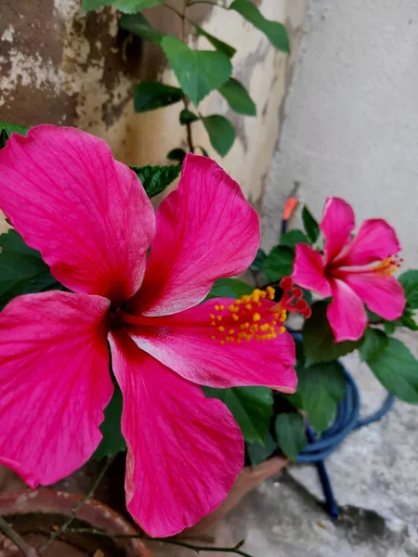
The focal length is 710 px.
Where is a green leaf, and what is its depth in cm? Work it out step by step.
Pixel: (111, 428)
Edges: (107, 457), (116, 382)
Size in pixels = sqrt((116 - 107)**2 + (457 - 382)**2) = 76 px
Real size ~ 3.3 cm
Depth = focal length * real size / size in pixels = 710 * 3.3 / 76 = 30.8 cm
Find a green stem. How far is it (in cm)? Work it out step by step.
Pixel: (76, 508)
Edges: (41, 552), (113, 457)
Size in pixels = sqrt((113 - 41)**2 + (552 - 457)**2) = 119 px
Real size ~ 5.3 cm
Depth = focal length * real size / size in pixels = 710 * 5.3 / 119 = 31.6 cm
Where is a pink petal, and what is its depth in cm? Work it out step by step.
Pixel: (171, 444)
Edges: (123, 330), (195, 522)
Size in pixels = sqrt((195 - 123)**2 + (522 - 330)**2) = 205 px
Real size ~ 6.9 cm
Depth = focal length * real size / size in pixels = 710 * 6.9 / 205 = 23.9 cm
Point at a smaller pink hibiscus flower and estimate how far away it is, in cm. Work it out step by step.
Pixel: (353, 270)
Edges: (336, 198), (362, 333)
Size in pixels = sqrt((362 - 336)**2 + (333 - 198)**2) = 137 px
Real size ~ 7.8 cm
Depth = focal length * real size / size in pixels = 710 * 7.8 / 137 = 40.4 cm
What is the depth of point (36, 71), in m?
0.30
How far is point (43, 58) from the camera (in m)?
0.30
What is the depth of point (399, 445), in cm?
61.3
